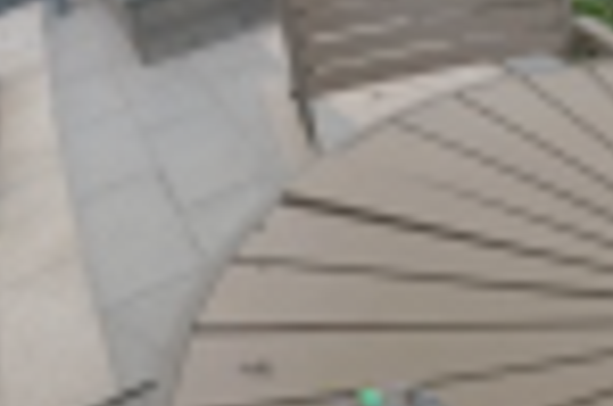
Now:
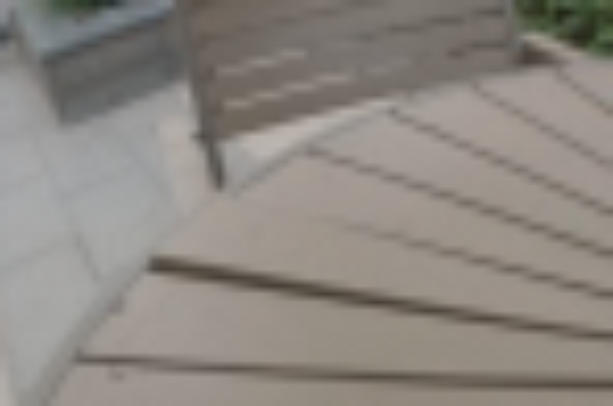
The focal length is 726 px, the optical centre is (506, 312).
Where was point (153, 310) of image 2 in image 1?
[286, 230]
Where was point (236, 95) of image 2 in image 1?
[326, 60]
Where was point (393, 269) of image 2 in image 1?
[452, 212]
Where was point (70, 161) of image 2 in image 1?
[151, 98]
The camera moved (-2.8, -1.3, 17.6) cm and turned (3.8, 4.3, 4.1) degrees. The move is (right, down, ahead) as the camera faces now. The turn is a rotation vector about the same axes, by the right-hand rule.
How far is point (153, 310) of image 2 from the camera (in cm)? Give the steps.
In image 1: (286, 230)
Lens distortion: too large to triangulate
Depth by eye ≈ 33.7 cm
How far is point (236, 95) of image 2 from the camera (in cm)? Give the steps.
In image 1: (326, 60)
Lens distortion: too large to triangulate
Depth by eye ≈ 89.6 cm
